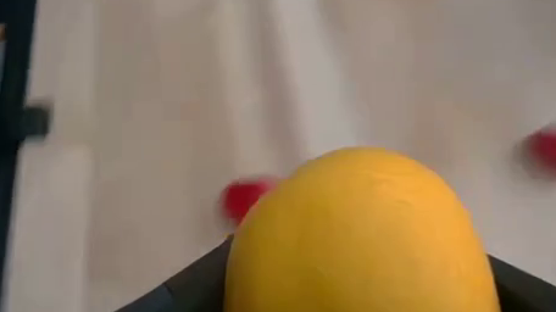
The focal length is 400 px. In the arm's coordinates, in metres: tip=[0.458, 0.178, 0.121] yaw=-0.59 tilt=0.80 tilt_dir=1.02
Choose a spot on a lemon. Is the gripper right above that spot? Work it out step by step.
Lemon: pixel (362, 274)
Going straight down, the gripper lands at: (358, 253)
Error right in the image ~ -0.002 m
Error up in the image ~ -0.016 m
Image right, in the arm's axes = (cos(yaw), sin(yaw)) = (cos(-0.59), sin(-0.59)) = (0.831, -0.556)
Image up, in the arm's axes = (-sin(yaw), cos(yaw)) = (0.556, 0.831)
Move = error right * image right + error up * image up = -0.002 * (0.831, -0.556) + (-0.016) * (0.556, 0.831) = (-0.011, -0.012) m
Goal = tip + move = (0.458, 0.178) + (-0.011, -0.012) = (0.447, 0.166) m
Length of the move = sqrt((-0.011)**2 + (-0.012)**2) = 0.016 m
Lined up (within 0.02 m)? 0.016 < 0.02, so yes
